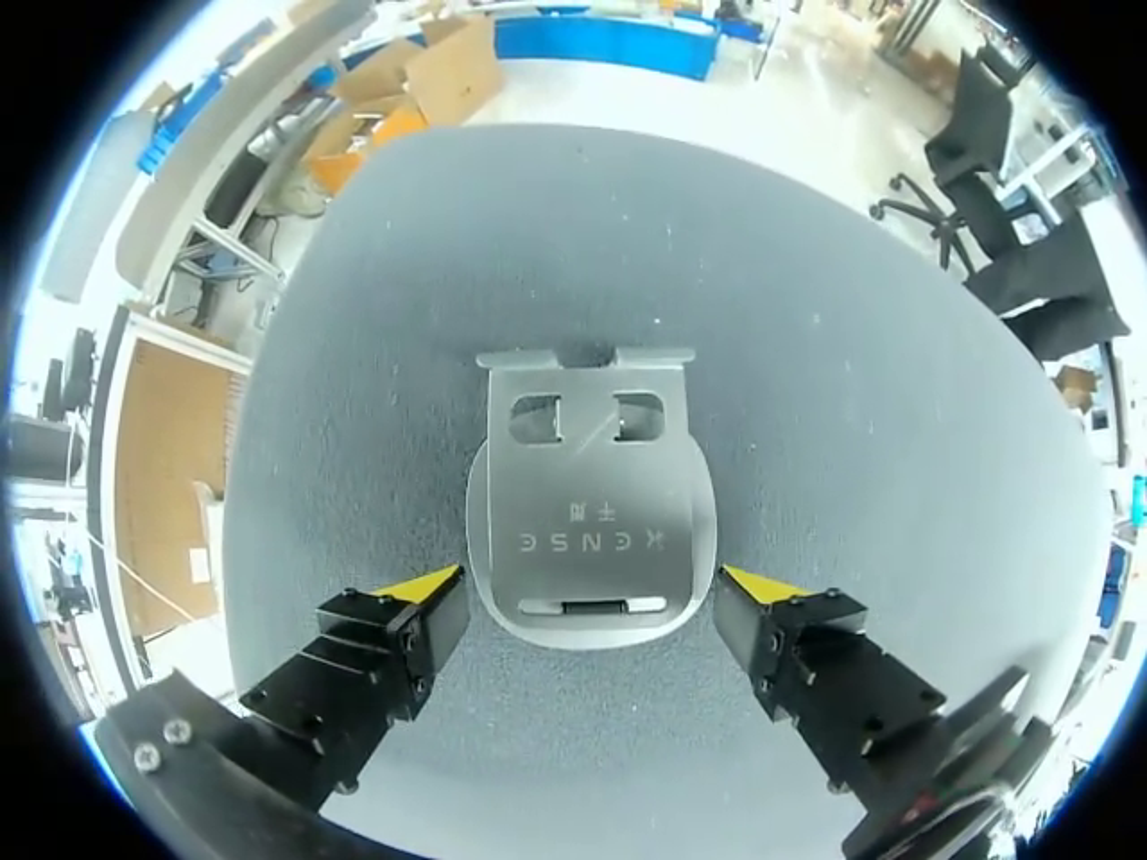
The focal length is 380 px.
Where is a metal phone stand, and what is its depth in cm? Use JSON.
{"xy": [586, 484], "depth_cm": 10.7}
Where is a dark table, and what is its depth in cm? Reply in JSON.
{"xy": [861, 411], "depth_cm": 12.9}
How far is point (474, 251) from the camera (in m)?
0.135
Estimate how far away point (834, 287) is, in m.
0.135
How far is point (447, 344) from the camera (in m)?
0.131
